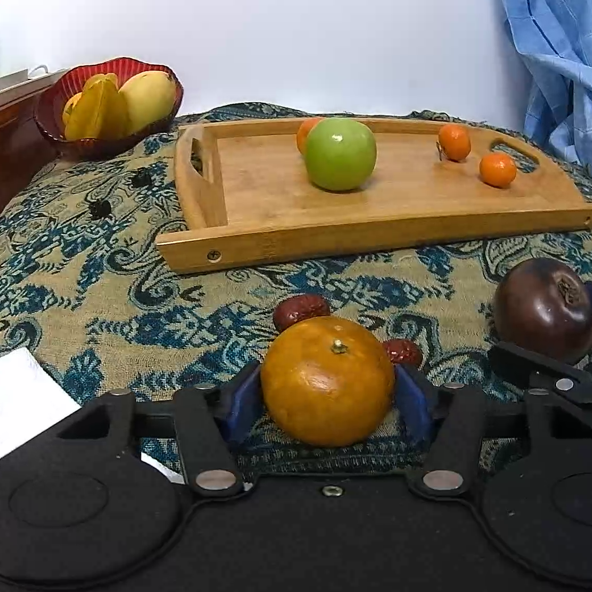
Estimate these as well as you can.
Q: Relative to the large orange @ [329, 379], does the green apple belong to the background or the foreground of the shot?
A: The background.
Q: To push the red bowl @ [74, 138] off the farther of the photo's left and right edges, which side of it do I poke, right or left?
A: Left.
